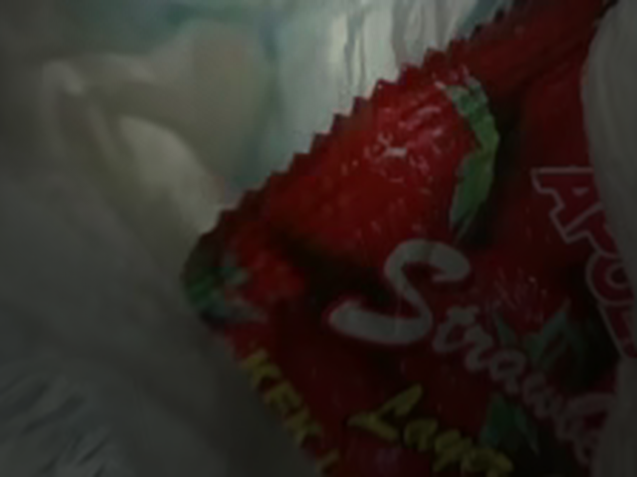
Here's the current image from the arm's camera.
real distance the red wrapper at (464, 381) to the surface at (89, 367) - 3.7 centimetres
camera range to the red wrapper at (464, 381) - 9.4 centimetres
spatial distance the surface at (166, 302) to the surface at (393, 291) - 2.3 centimetres
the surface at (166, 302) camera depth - 9.2 centimetres
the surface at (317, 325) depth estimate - 9.3 centimetres
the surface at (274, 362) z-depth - 9.3 centimetres
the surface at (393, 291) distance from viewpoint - 9.4 centimetres
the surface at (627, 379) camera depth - 9.6 centimetres
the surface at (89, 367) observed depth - 9.1 centimetres
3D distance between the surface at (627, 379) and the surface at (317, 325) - 3.4 centimetres
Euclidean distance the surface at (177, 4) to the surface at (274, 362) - 4.0 centimetres
